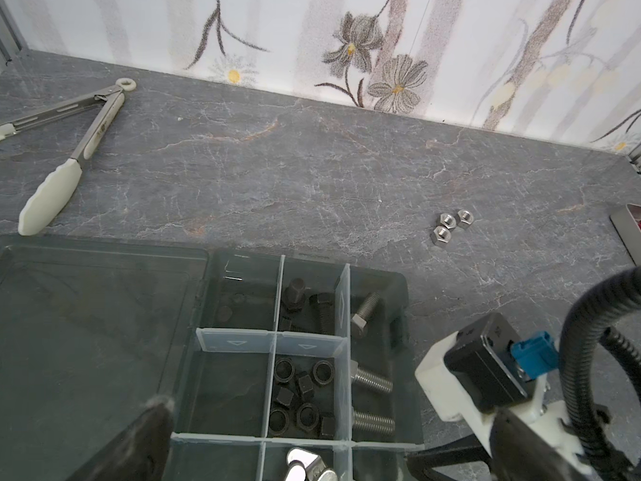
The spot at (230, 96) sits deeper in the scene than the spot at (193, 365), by 9.1 inches.
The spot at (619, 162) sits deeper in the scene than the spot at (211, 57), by 5.0 inches.
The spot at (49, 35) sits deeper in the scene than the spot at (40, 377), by 8.4 inches.
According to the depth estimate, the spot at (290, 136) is 19.1 inches from the camera.
